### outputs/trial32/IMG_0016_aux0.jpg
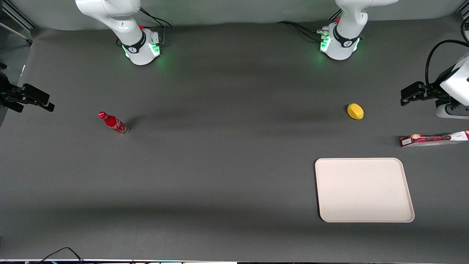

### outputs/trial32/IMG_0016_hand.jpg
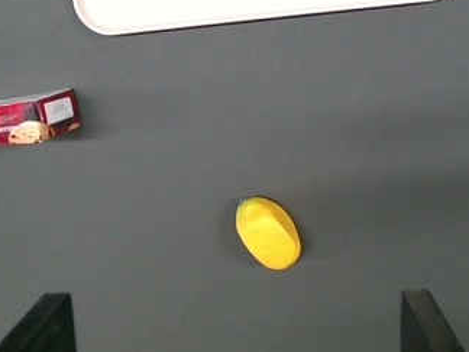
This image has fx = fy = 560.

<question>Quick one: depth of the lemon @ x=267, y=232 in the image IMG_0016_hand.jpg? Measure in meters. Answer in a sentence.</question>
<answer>From the lens, the lemon @ x=267, y=232 in the image IMG_0016_hand.jpg is about 0.562 m away.</answer>
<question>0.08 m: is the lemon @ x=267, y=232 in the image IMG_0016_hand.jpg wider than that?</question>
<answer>no</answer>
